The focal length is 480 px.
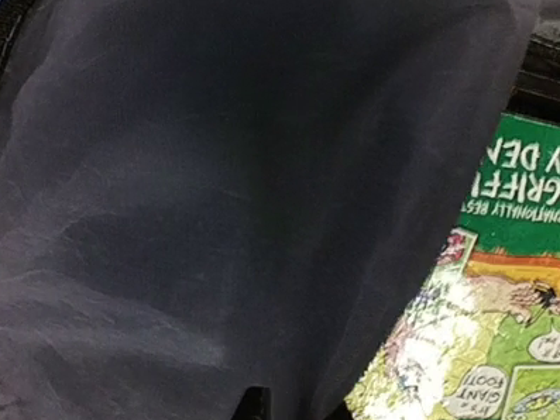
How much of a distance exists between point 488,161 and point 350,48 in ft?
0.270

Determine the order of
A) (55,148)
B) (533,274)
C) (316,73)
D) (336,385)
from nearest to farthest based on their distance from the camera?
(336,385)
(316,73)
(55,148)
(533,274)

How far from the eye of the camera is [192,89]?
5.18 inches

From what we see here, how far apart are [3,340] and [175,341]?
74 mm

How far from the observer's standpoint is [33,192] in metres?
0.146

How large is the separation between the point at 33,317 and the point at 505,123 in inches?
7.30

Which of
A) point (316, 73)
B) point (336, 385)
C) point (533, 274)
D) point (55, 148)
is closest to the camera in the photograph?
point (336, 385)

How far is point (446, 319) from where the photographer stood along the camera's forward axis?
18.0 cm

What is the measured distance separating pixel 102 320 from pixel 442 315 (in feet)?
0.412

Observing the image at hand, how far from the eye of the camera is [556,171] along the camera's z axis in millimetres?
164

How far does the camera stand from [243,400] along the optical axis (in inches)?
3.49

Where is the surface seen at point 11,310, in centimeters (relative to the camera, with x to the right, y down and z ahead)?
(-9.7, 3.8, 15.4)

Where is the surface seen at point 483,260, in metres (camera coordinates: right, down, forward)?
(0.078, 0.021, 0.174)

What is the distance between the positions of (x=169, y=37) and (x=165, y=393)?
0.111m

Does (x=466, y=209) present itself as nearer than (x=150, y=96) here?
No

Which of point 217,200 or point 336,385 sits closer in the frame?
point 336,385

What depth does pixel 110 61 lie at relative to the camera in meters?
0.135

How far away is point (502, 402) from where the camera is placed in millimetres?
184

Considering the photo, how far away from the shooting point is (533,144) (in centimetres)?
16.3

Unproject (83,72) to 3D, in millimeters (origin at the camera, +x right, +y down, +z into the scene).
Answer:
(-62, -42, 138)

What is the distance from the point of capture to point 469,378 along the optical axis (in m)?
0.184

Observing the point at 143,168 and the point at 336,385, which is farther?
the point at 143,168
